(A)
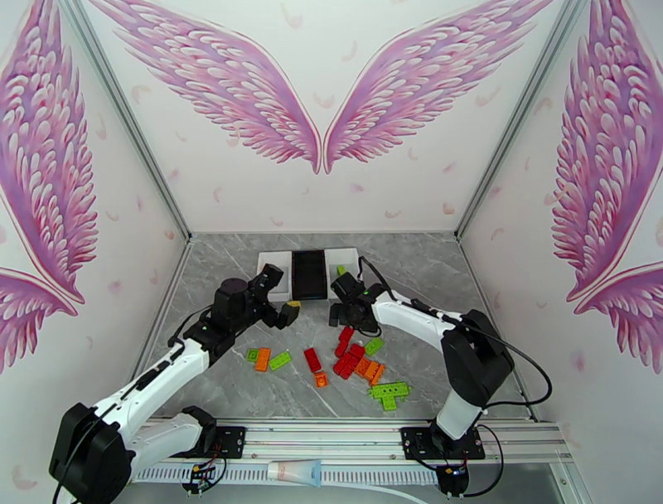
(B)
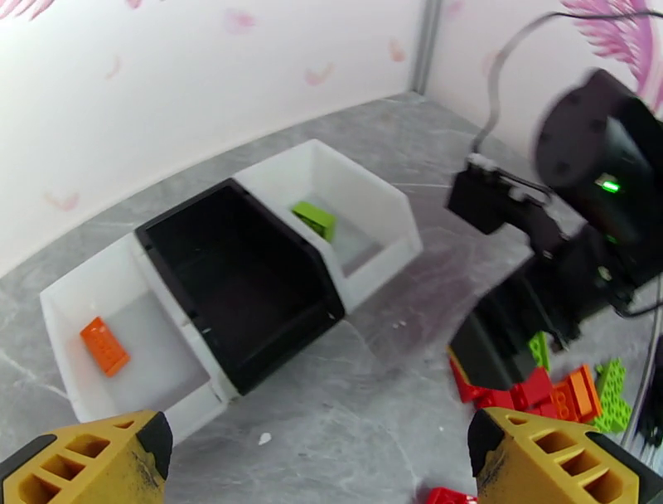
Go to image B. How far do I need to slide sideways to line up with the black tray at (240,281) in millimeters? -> Just about 88 mm to the left.
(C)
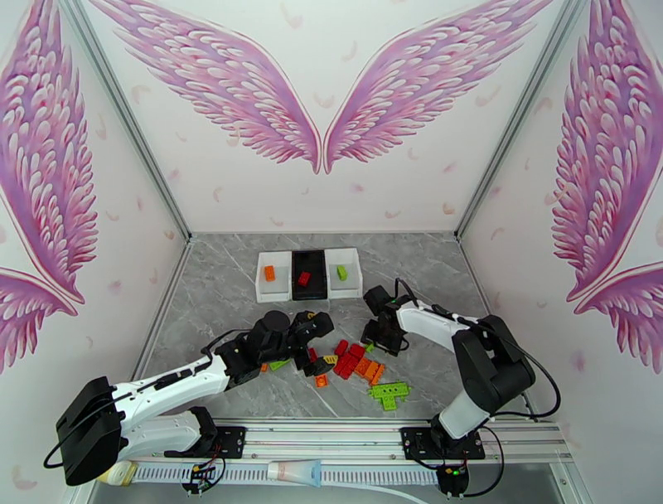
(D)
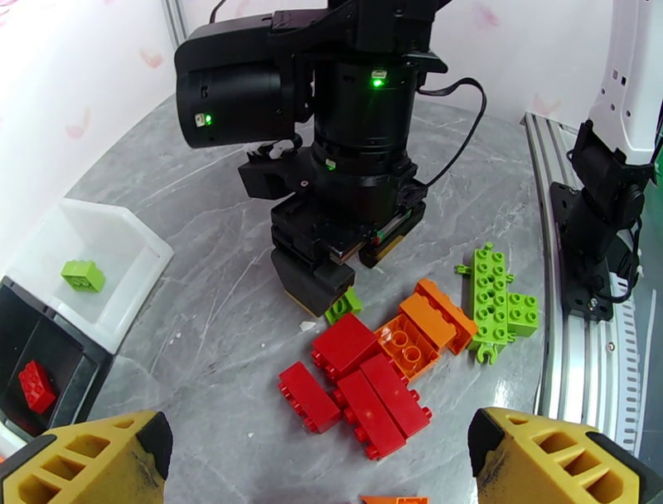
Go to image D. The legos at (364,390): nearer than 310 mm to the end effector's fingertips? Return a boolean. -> true
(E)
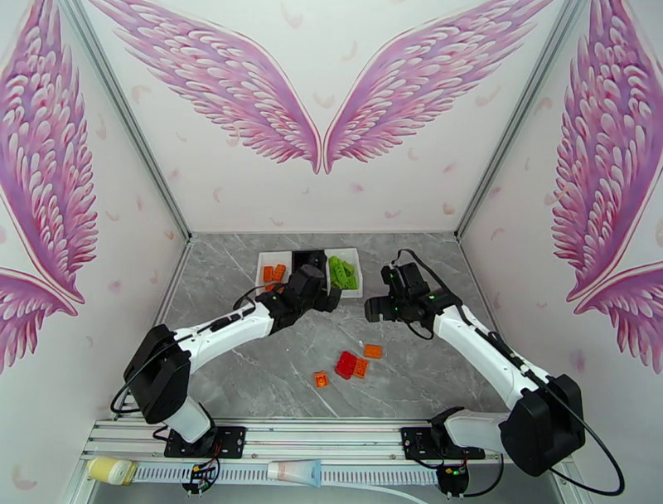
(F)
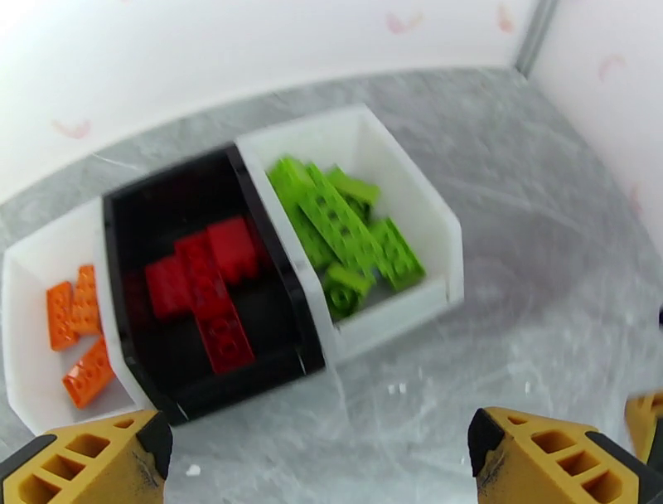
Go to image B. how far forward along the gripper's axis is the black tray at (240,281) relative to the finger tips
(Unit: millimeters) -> Roughly 255 mm ahead of the tips.
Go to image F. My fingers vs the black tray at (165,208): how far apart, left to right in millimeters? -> It comes to 134 mm to the left.
